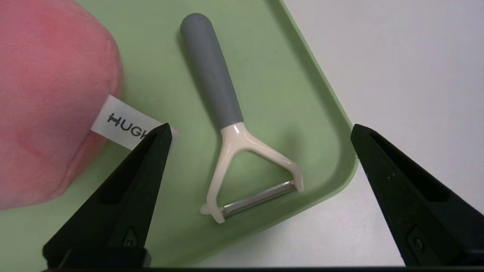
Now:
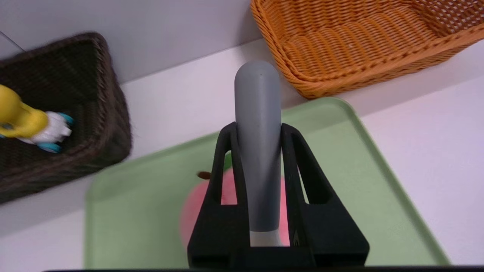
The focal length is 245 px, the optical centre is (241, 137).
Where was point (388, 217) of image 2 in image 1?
[272, 71]
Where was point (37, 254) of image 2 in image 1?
out of view
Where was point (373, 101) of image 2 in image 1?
out of view
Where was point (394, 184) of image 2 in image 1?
[283, 22]
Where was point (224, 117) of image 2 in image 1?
out of view
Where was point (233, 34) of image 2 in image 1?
out of view
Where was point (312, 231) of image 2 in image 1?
on the gripper
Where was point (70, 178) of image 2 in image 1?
out of view
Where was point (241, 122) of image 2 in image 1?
moved
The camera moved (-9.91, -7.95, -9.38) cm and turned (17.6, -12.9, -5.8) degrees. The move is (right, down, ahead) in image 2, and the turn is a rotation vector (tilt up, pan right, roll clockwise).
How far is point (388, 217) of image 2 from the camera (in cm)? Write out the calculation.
In image 1: (272, 71)
Lens distortion: small
With the camera's turn undone = (272, 71) rotated by (-17.6, 12.9, 5.8) degrees = (332, 153)
Shift in y = 153 - 217 = -64 px
Pixels from centre = 153 - 137 = 16 px
Depth = (focal length · move down - pixels from centre · move ahead) / shift = (245 · (-7.95) - 16 · (-9.38)) / (-64) = (-1947.75 - (-150.08)) / (-64) = -1797.67 / (-64) = 28.1 cm
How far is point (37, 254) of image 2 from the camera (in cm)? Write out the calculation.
In image 1: out of view, so can't triangulate
Estimated depth ≈ 32.0 cm
